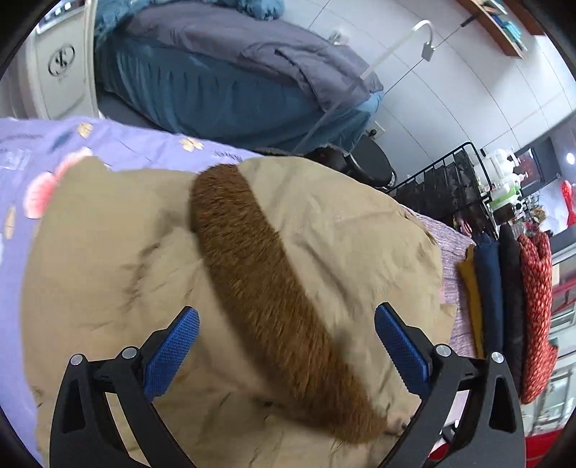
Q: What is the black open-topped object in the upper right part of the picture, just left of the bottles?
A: It is a black wire basket.
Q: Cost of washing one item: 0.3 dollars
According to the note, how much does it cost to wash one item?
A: It costs 0.3 dollars.
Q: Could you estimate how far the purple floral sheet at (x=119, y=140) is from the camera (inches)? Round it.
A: about 9 inches
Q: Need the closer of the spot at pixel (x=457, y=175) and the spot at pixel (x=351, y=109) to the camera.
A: the spot at pixel (x=351, y=109)
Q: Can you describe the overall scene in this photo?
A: A puffy tan garment or cover with a brown fuzzy strip is spread out on a light purple floral sheet in a cluttered room. Two black and blue gripper fingers reach in from the bottom of the picture. Folded fabrics and other household items are around the edges.
